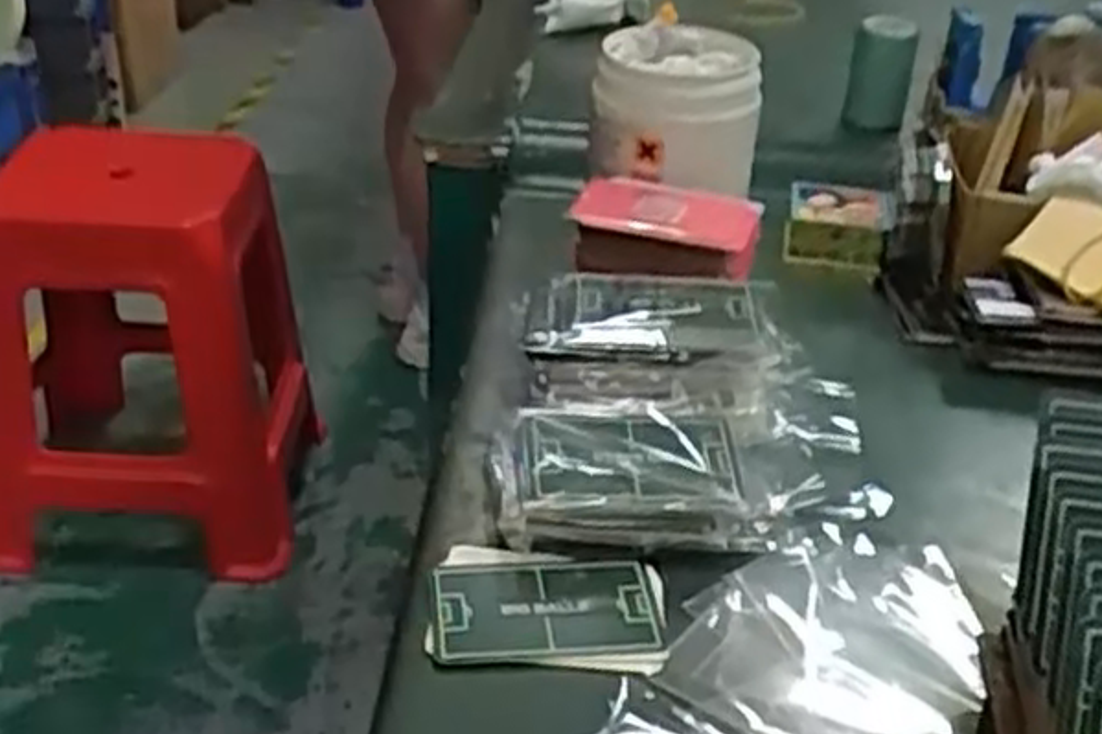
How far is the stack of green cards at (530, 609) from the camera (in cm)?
47.6
